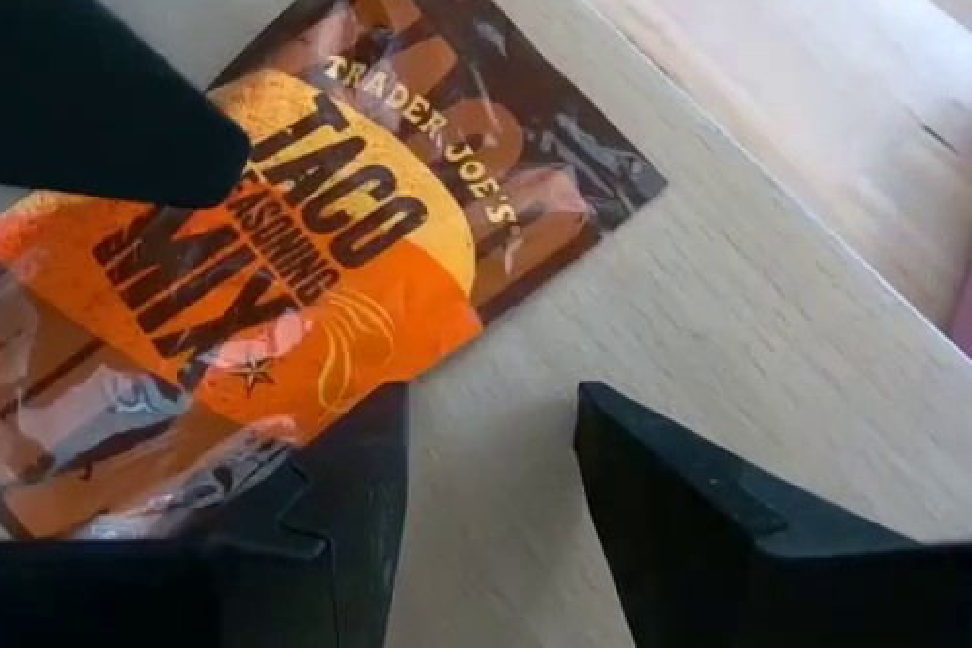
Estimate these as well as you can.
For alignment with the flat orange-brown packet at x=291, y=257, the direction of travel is left.
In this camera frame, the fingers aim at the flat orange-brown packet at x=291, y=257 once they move up.
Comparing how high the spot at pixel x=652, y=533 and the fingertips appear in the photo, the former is lower.
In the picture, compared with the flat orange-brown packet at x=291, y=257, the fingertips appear lower.
